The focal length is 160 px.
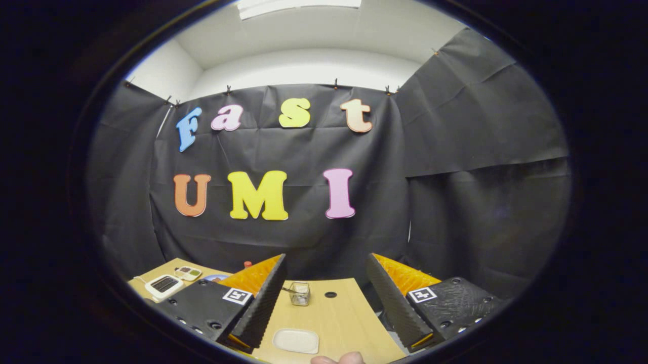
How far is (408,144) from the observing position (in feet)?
2.811

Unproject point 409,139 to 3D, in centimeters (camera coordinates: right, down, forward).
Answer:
(47.6, -30.7, 84.9)

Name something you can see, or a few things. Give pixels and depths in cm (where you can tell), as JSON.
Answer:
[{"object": "pale white tray", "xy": [296, 341]}, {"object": "small silvery toaster", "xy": [299, 294], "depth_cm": 49.7}, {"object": "wooden table", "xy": [349, 323]}]

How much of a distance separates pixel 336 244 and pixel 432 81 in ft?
3.908

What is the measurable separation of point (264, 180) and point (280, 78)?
87.8 cm

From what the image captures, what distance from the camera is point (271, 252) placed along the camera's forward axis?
0.826 metres

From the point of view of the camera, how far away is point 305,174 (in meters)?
0.894

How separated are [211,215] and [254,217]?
12.02 inches

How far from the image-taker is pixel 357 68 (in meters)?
0.989

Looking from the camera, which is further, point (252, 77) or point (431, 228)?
point (252, 77)

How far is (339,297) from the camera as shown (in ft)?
1.791

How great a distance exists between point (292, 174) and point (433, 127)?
804 mm

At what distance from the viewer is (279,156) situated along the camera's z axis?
0.886 meters

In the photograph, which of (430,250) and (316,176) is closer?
(430,250)

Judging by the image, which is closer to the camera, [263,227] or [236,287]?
[236,287]

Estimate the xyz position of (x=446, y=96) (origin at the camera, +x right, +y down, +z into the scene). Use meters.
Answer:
(0.547, -0.472, 0.489)

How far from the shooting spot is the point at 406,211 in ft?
2.823

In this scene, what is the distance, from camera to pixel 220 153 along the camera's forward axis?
32.95 inches
